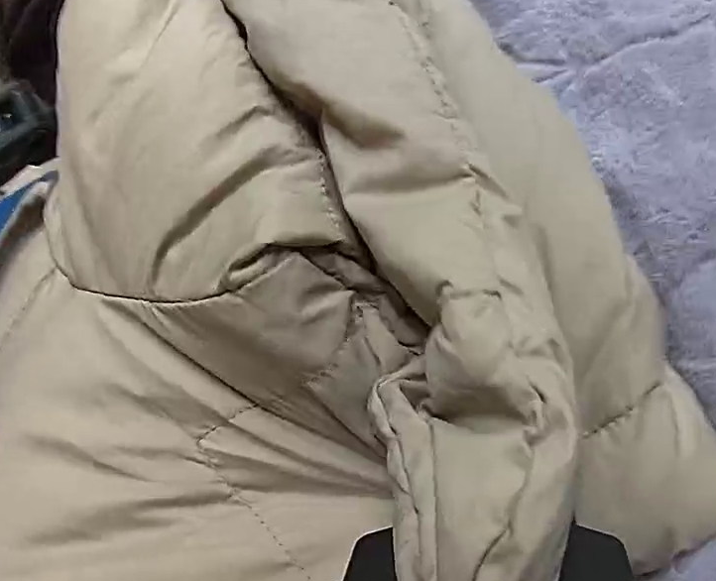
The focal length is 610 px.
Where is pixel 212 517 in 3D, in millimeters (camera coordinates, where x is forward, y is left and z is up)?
(134, 36, -51)

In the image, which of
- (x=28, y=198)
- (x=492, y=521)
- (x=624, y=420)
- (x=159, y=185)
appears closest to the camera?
(x=492, y=521)

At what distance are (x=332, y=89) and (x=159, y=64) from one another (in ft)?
0.176

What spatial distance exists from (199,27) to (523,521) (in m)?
0.126

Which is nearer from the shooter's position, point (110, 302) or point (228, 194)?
point (228, 194)

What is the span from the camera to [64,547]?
0.145m

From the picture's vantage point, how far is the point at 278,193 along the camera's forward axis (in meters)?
0.116

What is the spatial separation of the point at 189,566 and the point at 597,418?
3.88 inches

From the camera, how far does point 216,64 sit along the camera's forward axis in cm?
12.8

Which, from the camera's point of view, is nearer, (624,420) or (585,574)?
(585,574)

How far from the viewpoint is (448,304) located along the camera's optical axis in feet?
0.291

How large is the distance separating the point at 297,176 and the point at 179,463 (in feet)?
0.241

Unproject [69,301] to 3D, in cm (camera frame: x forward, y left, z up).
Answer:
(17.4, 8.9, -0.2)

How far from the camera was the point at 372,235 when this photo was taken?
0.102m

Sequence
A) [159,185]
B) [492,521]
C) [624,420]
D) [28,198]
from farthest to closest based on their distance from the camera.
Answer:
[28,198]
[159,185]
[624,420]
[492,521]

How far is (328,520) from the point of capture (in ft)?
0.411

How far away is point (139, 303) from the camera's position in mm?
147

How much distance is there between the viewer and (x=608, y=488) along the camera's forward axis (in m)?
0.095

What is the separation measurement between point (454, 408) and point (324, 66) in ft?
0.221

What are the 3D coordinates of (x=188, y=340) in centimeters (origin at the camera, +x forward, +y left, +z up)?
(13.6, 3.9, -1.1)

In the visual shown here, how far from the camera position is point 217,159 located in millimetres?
122
